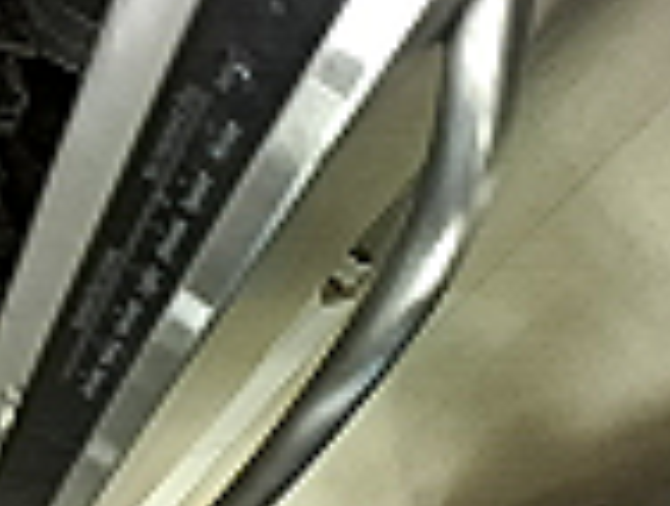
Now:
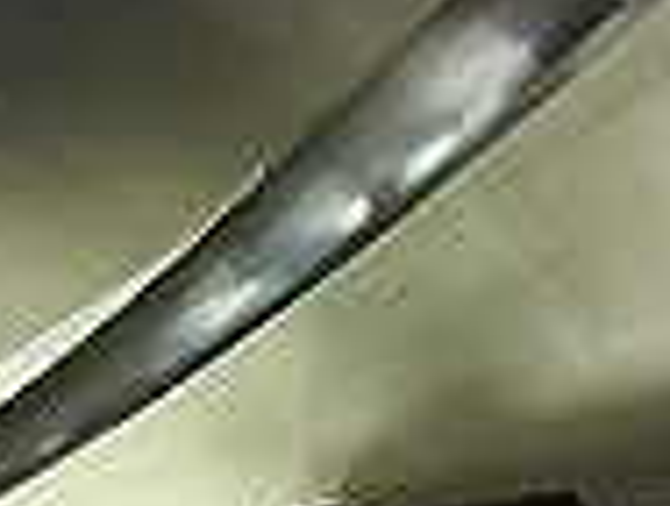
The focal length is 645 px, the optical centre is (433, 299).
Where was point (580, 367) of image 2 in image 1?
[612, 394]
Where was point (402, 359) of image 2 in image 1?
[466, 410]
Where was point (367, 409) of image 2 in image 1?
[446, 457]
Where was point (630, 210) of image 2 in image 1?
[624, 254]
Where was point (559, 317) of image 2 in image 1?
[585, 354]
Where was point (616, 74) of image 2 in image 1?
[588, 142]
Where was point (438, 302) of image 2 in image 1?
[484, 358]
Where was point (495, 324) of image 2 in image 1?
[534, 369]
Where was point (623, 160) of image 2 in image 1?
[609, 213]
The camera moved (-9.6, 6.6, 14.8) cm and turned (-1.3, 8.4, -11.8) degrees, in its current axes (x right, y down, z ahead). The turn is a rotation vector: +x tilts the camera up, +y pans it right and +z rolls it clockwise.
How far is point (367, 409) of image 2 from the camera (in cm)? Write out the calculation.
Match in image 1: (446, 457)
Lens distortion: small
Corrected for the turn = (446, 457) rotated by (1.3, -8.4, 11.8) degrees = (320, 433)
Disparity in x = 320 - 367 = -47 px
Pixels from centre = 320 - 433 = -113 px
Depth = (focal length * move right - pixels from centre * move ahead) / disparity = (645 * (-9.6) - (-113) * 14.8) / (-47) = (-6192 - (-1672.4)) / (-47) = -4519.6 / (-47) = 96.2 cm
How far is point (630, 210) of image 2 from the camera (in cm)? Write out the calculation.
Match in image 1: (624, 254)
Lens distortion: small
Corrected for the turn = (624, 254) rotated by (1.3, -8.4, 11.8) degrees = (532, 270)
Disparity in x = 532 - 630 = -98 px
Pixels from centre = 532 - 433 = 99 px
Depth = (focal length * move right - pixels from centre * move ahead) / disparity = (645 * (-9.6) - 99 * 14.8) / (-98) = (-6192 - 1465.2) / (-98) = -7657.2 / (-98) = 78.1 cm
